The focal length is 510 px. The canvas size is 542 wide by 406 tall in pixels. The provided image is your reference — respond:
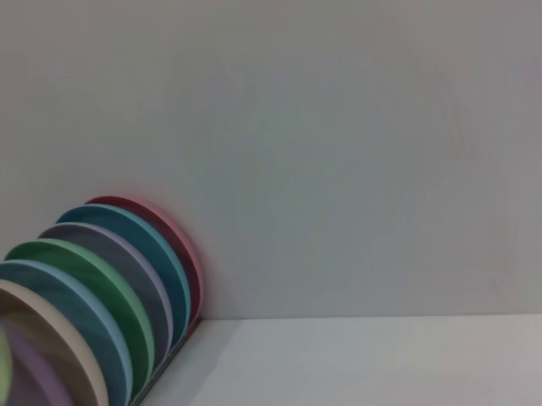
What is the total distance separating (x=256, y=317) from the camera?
0.615 metres

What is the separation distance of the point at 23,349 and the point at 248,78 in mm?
296

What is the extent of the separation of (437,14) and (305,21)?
0.107 metres

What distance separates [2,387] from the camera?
377 millimetres

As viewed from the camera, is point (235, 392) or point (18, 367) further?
point (235, 392)

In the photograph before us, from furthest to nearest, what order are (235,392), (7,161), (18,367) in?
1. (7,161)
2. (235,392)
3. (18,367)

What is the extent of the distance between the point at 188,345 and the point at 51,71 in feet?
1.133

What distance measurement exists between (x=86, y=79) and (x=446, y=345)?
1.461ft

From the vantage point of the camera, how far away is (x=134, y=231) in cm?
54.3

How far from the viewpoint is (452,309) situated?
502mm

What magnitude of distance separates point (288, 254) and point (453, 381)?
205 millimetres

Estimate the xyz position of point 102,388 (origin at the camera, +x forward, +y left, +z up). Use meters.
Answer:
(0.440, 0.149, -0.157)

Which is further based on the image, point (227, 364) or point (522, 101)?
point (227, 364)

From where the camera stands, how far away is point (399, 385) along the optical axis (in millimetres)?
442

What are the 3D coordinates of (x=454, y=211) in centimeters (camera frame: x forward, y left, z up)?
(46.5, -16.0, -0.7)

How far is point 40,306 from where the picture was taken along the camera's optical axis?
432 millimetres

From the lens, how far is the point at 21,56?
22.15 inches

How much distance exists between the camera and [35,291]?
46.8cm

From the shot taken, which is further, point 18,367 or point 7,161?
point 7,161

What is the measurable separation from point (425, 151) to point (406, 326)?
17.8 cm

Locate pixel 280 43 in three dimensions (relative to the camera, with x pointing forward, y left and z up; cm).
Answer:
(45.2, -0.3, 14.2)

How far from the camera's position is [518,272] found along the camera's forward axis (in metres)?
0.468

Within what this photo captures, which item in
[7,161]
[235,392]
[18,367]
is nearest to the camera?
[18,367]
